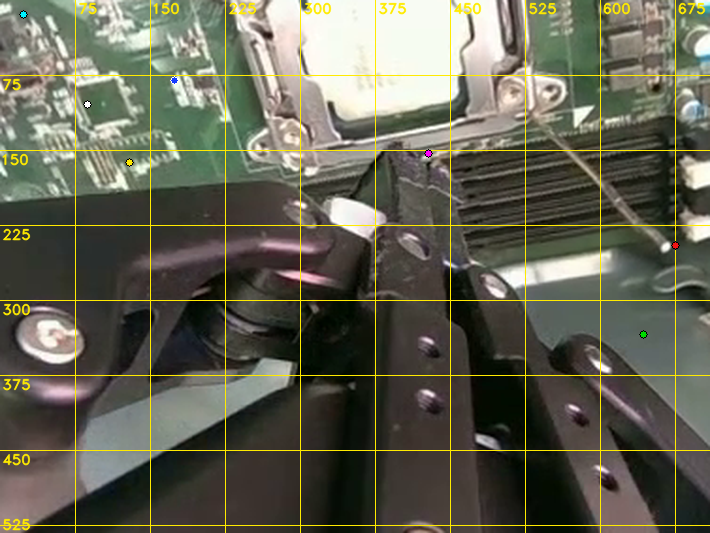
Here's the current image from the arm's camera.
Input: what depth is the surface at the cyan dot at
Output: around 221 millimeters
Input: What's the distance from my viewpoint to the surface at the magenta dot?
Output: around 244 millimeters
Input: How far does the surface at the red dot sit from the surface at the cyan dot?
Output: around 225 millimeters
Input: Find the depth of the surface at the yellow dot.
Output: around 249 millimeters
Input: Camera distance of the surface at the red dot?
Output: around 257 millimeters
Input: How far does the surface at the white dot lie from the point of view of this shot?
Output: around 237 millimeters
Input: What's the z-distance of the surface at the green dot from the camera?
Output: around 233 millimeters
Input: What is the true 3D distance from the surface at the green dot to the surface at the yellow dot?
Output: around 175 millimeters
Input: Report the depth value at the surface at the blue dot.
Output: around 231 millimeters
